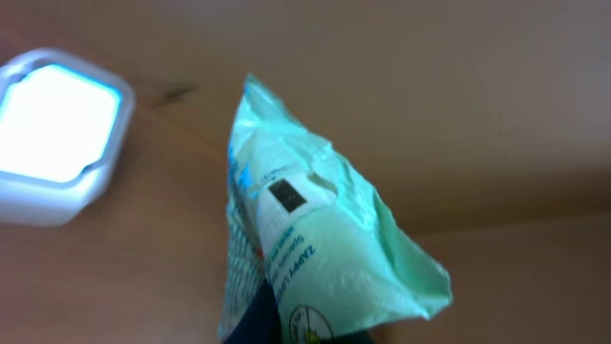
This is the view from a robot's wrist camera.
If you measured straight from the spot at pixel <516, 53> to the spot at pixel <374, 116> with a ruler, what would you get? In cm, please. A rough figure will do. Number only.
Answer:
17
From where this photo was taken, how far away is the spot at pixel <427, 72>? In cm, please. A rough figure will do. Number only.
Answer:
35
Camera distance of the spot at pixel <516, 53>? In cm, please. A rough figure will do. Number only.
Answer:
32
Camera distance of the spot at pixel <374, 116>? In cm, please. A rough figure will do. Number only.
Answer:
43
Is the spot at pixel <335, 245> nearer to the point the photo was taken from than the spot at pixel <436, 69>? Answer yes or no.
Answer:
yes
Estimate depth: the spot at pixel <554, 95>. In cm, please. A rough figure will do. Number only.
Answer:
36
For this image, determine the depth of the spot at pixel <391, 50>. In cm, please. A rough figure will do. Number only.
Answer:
33
